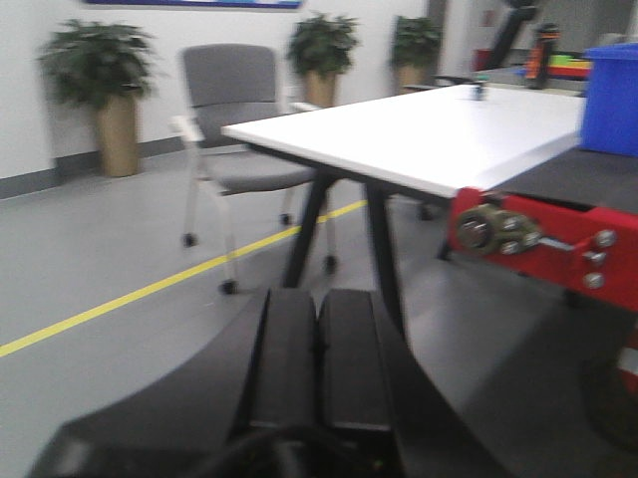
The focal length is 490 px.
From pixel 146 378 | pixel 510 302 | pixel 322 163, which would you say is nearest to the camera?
pixel 322 163

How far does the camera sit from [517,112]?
4.977 ft

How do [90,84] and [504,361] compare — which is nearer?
[504,361]

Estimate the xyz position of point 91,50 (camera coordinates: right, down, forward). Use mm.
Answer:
(-1342, -1039, 3085)

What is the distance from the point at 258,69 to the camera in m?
2.429

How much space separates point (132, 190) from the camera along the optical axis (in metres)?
3.017

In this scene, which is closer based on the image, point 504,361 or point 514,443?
point 514,443

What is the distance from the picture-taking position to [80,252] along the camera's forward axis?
7.151 ft

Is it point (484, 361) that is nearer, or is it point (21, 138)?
point (484, 361)

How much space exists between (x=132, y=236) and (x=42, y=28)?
164.2 cm

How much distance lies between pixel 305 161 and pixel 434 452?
109.7 centimetres

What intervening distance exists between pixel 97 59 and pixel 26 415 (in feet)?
8.100

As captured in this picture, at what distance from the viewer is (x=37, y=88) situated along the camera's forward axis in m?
3.089

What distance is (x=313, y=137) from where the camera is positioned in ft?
3.961

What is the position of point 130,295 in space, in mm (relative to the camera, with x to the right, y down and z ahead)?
(-659, 291, 1840)

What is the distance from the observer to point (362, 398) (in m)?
0.080

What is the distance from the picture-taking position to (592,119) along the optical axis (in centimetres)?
98.2

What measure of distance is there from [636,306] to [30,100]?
3377 millimetres

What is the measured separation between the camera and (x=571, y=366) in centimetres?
149.6

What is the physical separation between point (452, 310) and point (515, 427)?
1.745 ft

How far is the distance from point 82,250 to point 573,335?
1.978 metres

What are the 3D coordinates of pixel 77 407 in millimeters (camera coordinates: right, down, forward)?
(-597, 496, 1289)

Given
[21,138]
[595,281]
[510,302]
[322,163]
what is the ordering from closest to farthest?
[595,281], [322,163], [510,302], [21,138]
